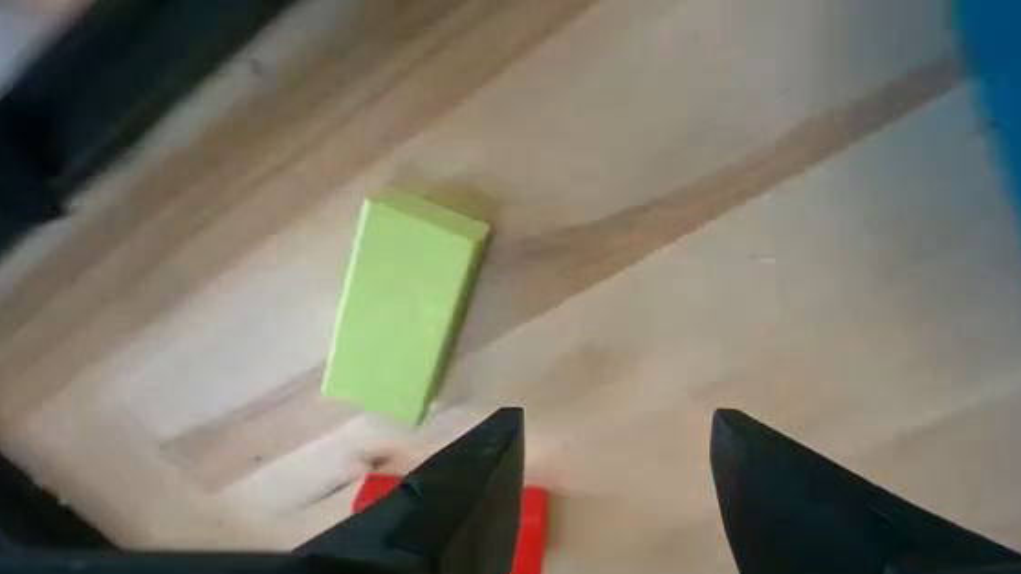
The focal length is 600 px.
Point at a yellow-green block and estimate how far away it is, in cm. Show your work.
Pixel: (417, 241)
Endpoints: (345, 288), (457, 325)
Size in pixels = sqrt((457 - 345)^2 + (325 - 288)^2) = 118 px
Actual size ≈ 3.0 cm
Distance from the camera = focal length * actual size / size in pixels = 600 * 3.0 / 118 = 15.3 cm
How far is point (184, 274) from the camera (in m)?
0.169
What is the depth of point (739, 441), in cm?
9.1
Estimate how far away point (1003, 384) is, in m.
0.166
